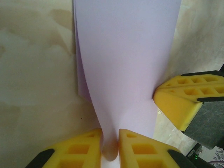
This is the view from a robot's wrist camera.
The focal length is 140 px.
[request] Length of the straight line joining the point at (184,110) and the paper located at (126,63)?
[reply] It's about 2.5 inches.
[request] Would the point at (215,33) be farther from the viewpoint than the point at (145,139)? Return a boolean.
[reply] true
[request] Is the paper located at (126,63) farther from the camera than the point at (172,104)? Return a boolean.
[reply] false
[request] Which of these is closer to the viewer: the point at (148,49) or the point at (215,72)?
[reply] Closer: the point at (148,49)
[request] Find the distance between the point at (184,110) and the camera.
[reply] 4.4 inches from the camera.
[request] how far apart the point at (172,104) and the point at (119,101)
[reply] Looks like 2.0 inches.
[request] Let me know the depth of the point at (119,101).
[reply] Somewhere near 4.1 inches.
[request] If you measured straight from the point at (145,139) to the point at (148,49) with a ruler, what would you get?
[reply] Best guess: 2.6 inches.
